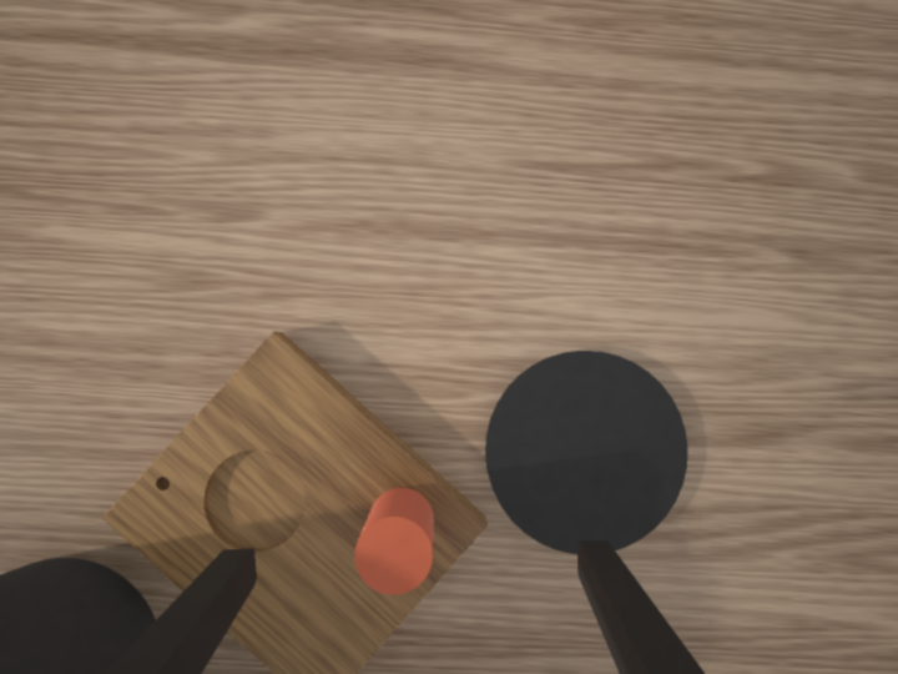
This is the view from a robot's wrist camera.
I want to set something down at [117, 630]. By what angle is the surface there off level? 83°
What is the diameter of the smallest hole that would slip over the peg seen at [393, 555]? 1.0 inches
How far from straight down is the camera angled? 2°
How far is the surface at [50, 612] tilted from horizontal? 84°
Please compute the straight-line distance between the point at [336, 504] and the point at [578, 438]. 4.1 inches
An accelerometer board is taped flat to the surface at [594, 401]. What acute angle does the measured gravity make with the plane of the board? 90°
